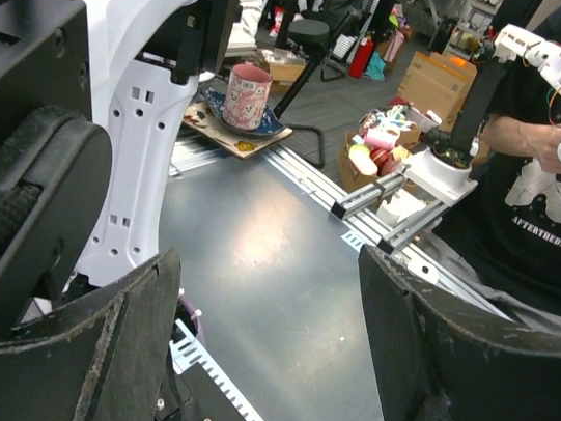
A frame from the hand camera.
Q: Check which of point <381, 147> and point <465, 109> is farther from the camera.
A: Point <381, 147>
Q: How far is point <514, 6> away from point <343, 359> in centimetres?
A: Approx. 347.3 centimeters
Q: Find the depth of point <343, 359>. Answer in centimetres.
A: Approx. 54.9 centimeters
